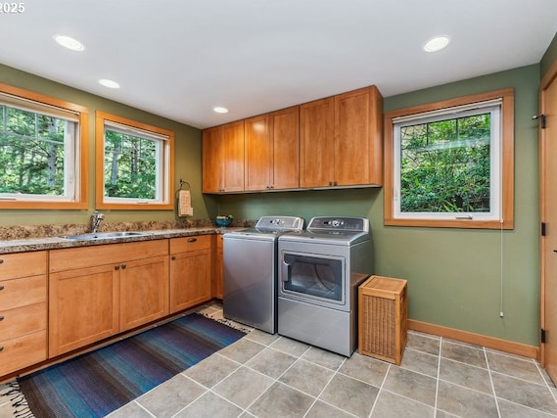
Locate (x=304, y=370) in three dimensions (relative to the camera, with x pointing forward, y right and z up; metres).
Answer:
(1.87, 0.20, -1.18)

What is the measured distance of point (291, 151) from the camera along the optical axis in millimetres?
2864

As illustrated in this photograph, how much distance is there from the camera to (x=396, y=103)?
99.6 inches

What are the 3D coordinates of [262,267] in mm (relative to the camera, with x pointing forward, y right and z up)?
(2511, -146, -574)

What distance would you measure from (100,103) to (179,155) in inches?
39.3

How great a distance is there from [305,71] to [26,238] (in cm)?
273

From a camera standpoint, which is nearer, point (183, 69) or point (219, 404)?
point (219, 404)

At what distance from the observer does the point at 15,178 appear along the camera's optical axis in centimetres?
233

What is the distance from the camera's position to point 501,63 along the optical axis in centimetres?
193

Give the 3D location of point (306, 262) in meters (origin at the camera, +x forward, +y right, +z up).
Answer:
(2.27, 0.26, -0.48)

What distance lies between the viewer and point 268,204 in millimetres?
3463

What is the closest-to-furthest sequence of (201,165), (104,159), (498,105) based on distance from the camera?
(498,105) → (104,159) → (201,165)

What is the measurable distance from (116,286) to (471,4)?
326 cm

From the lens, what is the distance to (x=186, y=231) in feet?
9.65

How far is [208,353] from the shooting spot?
2127 millimetres

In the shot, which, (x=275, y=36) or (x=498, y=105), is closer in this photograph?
(x=275, y=36)

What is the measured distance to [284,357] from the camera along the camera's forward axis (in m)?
2.04

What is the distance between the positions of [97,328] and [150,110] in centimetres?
234

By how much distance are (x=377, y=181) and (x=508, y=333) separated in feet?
5.36

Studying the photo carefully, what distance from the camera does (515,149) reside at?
6.52ft

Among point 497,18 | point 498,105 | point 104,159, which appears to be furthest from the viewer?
point 104,159

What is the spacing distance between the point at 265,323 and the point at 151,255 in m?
1.31

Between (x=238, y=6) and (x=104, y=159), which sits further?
(x=104, y=159)
